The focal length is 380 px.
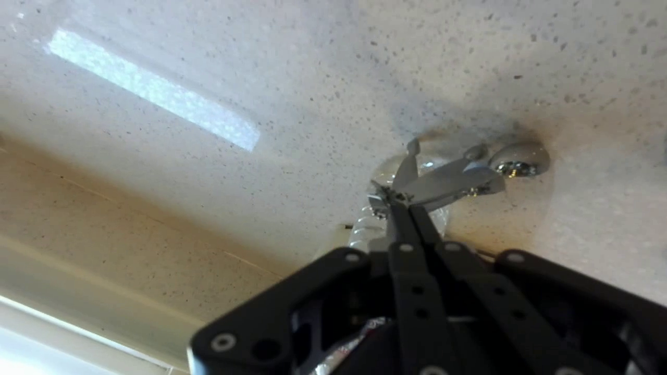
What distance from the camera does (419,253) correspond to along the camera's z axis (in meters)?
0.124

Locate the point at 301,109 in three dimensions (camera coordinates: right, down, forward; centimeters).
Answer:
(-2.5, -5.9, 28.5)

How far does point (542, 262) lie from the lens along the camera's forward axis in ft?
0.392

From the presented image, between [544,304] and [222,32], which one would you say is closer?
[544,304]

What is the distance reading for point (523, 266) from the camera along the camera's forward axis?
0.115 meters

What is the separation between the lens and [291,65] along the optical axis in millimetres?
256

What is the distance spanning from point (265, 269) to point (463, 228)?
352 millimetres

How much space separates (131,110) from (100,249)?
278mm

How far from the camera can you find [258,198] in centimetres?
42.1

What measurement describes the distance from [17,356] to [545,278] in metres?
0.732

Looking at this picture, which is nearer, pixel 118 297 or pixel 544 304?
pixel 544 304

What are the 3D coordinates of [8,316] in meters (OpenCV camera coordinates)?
(-0.427, 0.167, 0.499)

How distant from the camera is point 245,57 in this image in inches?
10.31

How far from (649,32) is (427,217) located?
0.444 ft

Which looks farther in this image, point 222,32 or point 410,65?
point 222,32

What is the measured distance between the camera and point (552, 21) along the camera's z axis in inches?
7.21

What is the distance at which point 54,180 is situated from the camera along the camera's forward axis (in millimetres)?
561

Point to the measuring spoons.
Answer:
[440,182]
